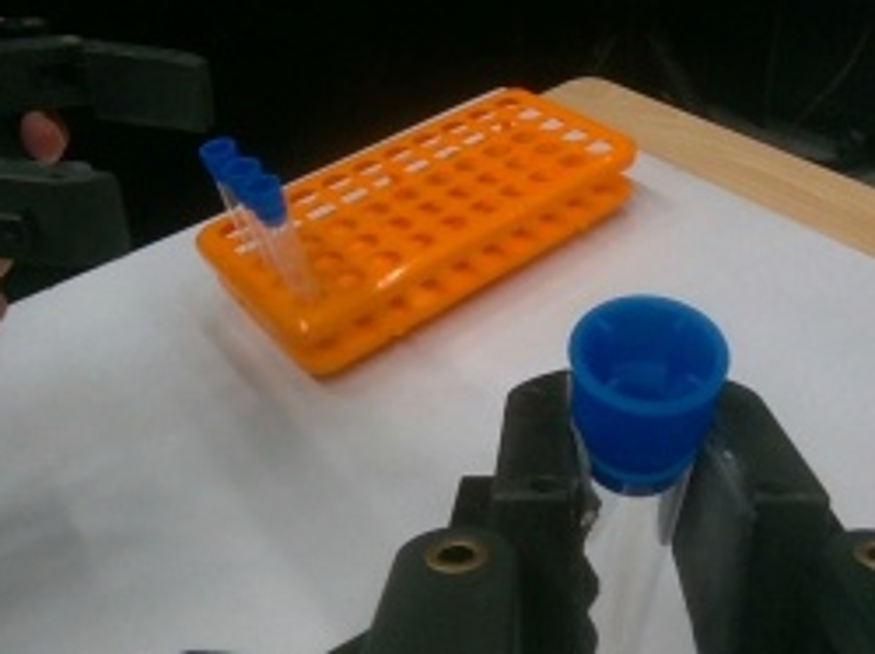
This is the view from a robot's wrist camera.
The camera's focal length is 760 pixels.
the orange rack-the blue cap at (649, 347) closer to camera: blue cap
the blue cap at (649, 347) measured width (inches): 0.6
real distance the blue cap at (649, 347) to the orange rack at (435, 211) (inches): 14.4
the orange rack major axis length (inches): 9.6
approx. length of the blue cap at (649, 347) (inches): 0.9
